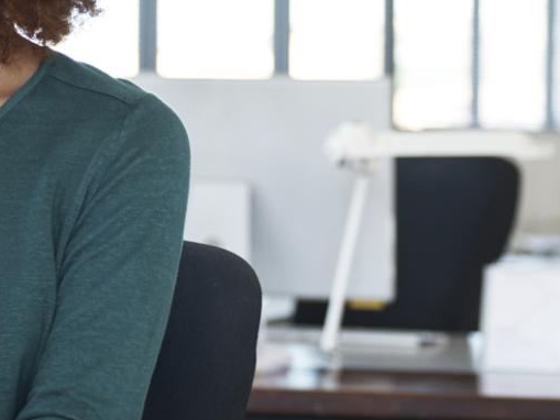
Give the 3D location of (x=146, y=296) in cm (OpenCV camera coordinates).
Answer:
(-10, 6, 123)

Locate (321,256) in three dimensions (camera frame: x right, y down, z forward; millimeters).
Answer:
(61, 70, 2530)

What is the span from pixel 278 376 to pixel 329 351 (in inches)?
7.5

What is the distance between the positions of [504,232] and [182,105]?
1573 mm

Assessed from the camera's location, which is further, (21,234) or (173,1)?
(173,1)

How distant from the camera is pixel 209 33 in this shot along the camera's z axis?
739 centimetres

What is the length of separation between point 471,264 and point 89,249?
2.66 meters

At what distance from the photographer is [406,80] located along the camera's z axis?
8.01 m

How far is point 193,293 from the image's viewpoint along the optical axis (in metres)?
1.33

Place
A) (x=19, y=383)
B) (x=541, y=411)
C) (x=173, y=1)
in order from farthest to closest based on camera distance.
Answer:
(x=173, y=1), (x=541, y=411), (x=19, y=383)

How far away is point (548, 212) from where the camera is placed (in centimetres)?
732

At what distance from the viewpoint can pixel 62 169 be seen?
1.29 m

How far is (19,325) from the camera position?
1.25 metres

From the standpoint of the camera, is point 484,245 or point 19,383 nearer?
point 19,383

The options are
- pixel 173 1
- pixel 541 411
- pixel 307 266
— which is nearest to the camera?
pixel 541 411

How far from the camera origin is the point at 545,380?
2.29 m

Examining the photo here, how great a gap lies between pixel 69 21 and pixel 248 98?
109 centimetres

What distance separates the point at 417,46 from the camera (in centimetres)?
806

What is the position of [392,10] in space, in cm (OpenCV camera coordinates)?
(51, -92, 780)

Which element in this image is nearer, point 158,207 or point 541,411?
point 158,207

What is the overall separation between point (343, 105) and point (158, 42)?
16.0 feet

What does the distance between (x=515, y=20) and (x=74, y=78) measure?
23.4 feet

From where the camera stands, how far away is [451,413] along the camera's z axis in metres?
2.13
